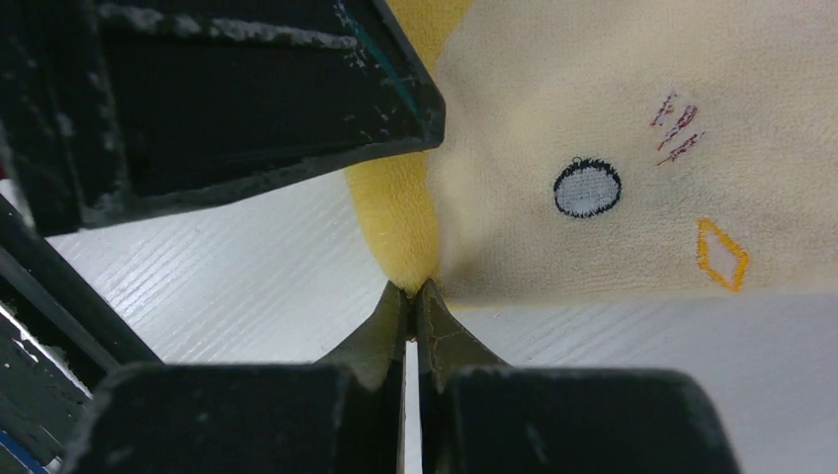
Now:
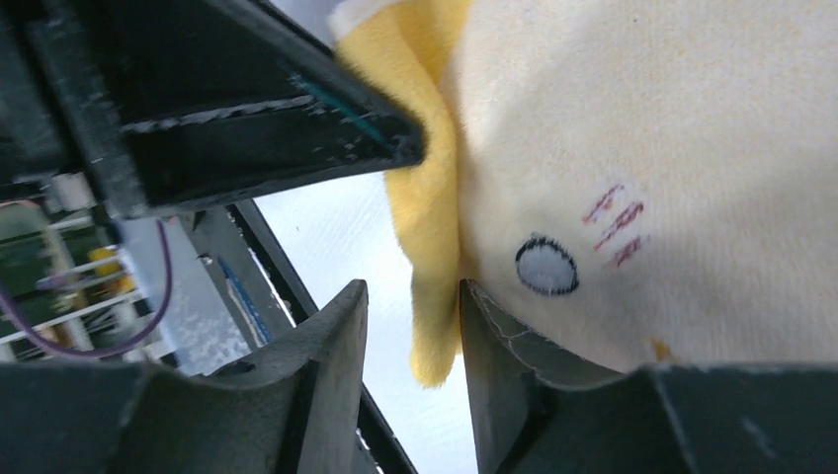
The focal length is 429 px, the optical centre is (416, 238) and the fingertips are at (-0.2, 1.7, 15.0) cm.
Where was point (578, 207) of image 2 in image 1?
[643, 116]
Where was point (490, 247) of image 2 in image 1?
[515, 186]
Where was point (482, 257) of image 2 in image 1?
[504, 199]
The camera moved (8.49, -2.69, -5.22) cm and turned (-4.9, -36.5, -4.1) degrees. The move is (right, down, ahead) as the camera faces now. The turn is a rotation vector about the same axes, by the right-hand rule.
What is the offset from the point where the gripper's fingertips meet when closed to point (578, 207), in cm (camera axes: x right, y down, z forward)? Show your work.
Same point in image 1: (643, 116)
Lens distortion: small
Corrected for the turn = (643, 116) rotated by (4.9, 36.5, 4.1) degrees = (1380, -34)
Parallax in x = 1380 − 578 = 802 px
Pixels from centre = 1380 − 416 = 964 px
Depth = (focal length × move right − pixels from centre × move ahead) / parallax = (429 × 8.49 − 964 × (-5.22)) / 802 = (3642.21 − (-5032.08)) / 802 = 8674.29 / 802 = 10.8 cm
Right of the camera = (x − centre x) × depth / focal length = (578 − 416) × 10.8 / 429 = 4.1 cm
Down from the camera = (y − centre y) × depth / focal length = (207 − 238) × 10.8 / 429 = -0.8 cm
From the fingertips = (right, down, depth) − fingertips = (4.1, -0.8, 10.8) − (-0.2, 1.7, 15.0) = (4.3, -2.5, -4.2) cm
Between the fingers? no
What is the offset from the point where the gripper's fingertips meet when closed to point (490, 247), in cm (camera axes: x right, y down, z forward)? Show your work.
Same point in image 1: (515, 186)
Lens distortion: small
Corrected for the turn = (515, 186) rotated by (4.9, 36.5, 4.1) degrees = (933, 135)
Parallax in x = 933 − 490 = 443 px
Pixels from centre = 933 − 416 = 517 px
Depth = (focal length × move right − pixels from centre × move ahead) / parallax = (429 × 8.49 − 517 × (-5.22)) / 443 = (3642.21 − (-2698.74)) / 443 = 6340.95 / 443 = 14.3 cm
Right of the camera = (x − centre x) × depth / focal length = (490 − 416) × 14.3 / 429 = 2.5 cm
Down from the camera = (y − centre y) × depth / focal length = (247 − 238) × 14.3 / 429 = 0.3 cm
From the fingertips = (right, down, depth) − fingertips = (2.5, 0.3, 14.3) − (-0.2, 1.7, 15.0) = (2.7, -1.4, -0.7) cm
Between the fingers? maybe
